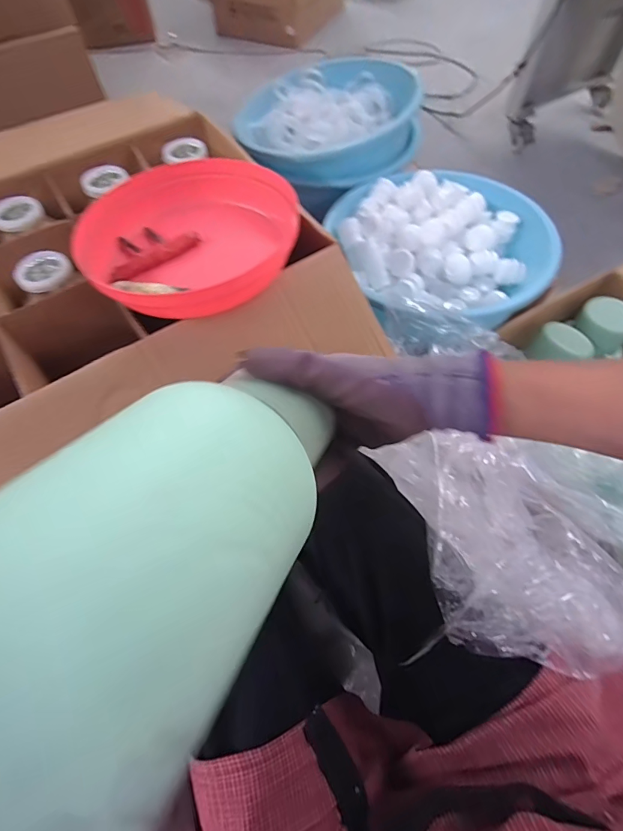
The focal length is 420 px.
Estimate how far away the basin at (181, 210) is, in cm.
46.3
